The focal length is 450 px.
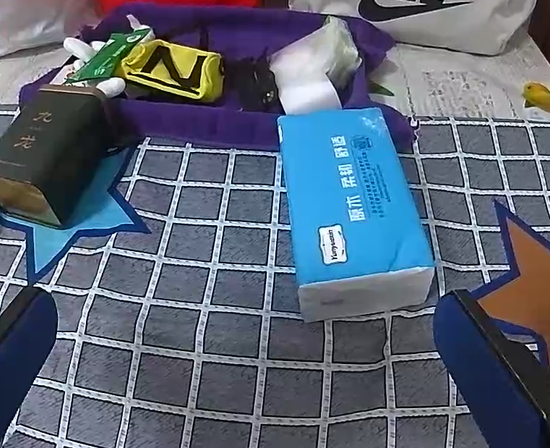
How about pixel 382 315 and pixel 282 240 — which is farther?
pixel 282 240

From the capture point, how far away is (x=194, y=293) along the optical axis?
32.1cm

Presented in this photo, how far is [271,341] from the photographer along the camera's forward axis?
0.30m

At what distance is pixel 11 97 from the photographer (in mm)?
471

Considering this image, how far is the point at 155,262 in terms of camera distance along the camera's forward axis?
338 mm

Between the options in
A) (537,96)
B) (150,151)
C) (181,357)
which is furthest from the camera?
(537,96)

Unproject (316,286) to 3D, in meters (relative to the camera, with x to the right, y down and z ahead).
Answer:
(0.025, 0.039, 0.270)

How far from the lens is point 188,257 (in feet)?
1.13

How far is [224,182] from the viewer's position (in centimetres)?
38.7

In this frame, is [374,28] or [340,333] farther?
[374,28]

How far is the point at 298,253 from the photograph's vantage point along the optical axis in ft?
0.91

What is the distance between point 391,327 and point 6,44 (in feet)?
1.91

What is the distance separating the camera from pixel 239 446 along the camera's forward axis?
0.845ft

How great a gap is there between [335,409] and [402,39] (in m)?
0.44

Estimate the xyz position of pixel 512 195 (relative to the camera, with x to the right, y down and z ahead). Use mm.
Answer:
(219, -19, 368)

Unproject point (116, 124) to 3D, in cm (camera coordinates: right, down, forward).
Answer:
(-15.3, -9.4, 40.4)

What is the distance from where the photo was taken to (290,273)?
1.100 feet

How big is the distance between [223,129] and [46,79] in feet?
0.70

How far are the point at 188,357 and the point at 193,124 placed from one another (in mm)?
210

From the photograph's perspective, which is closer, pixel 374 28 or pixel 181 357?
pixel 181 357

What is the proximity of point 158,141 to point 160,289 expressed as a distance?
0.16 metres

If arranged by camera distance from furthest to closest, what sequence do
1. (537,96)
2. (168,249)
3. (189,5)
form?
(189,5) → (537,96) → (168,249)

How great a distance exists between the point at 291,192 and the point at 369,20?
0.31 meters
